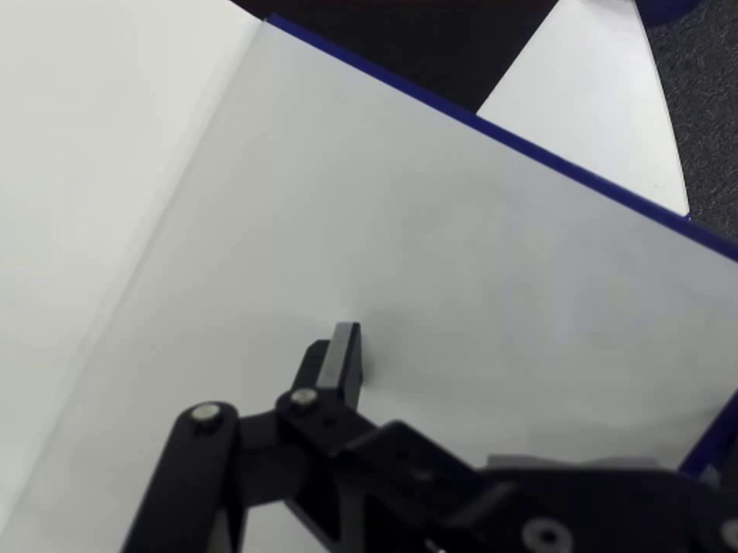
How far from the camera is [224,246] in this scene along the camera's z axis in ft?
0.661

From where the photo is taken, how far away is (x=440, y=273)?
0.514 ft

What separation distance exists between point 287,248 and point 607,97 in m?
0.166

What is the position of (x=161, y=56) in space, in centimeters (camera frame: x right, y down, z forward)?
(-7.8, -8.3, 20.4)

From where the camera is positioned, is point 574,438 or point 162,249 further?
point 162,249

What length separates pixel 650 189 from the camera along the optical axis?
0.256 metres

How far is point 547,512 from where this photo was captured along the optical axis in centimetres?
7.3

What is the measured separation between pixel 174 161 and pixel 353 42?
0.088 m

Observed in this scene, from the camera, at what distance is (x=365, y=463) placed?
0.295 feet

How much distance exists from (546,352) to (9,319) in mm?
212

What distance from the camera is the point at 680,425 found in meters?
0.123

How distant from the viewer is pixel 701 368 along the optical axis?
12.2 centimetres

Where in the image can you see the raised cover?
[485,245]

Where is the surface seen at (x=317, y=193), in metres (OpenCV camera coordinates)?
(-0.018, -0.028, 0.182)

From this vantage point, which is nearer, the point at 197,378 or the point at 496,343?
the point at 496,343

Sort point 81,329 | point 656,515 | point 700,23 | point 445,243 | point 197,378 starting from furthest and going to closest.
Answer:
1. point 700,23
2. point 81,329
3. point 197,378
4. point 445,243
5. point 656,515

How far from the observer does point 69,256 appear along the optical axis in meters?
0.221

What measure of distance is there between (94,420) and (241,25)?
17.1cm
